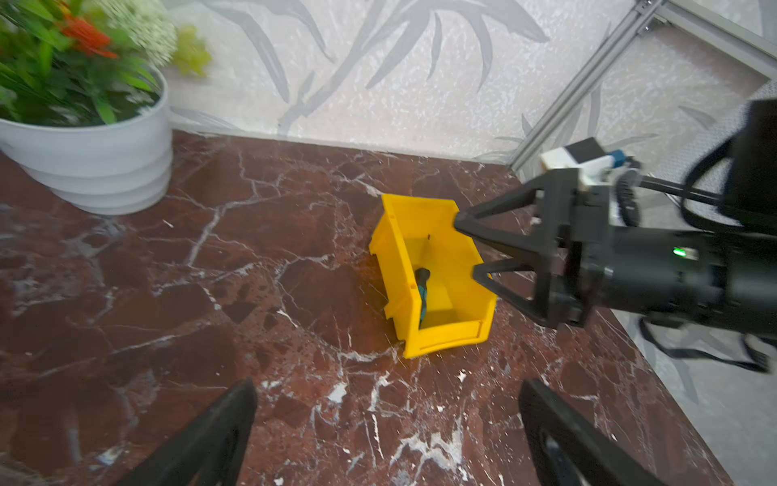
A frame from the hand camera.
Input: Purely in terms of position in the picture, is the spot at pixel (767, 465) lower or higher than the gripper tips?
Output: lower
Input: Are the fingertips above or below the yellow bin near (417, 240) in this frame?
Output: below
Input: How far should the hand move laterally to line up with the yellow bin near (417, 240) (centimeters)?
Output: 4.8 cm right
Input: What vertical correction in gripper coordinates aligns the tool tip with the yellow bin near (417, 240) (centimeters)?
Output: 10.5 cm down
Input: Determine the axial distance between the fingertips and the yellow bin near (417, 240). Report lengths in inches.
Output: roughly 12.7 in
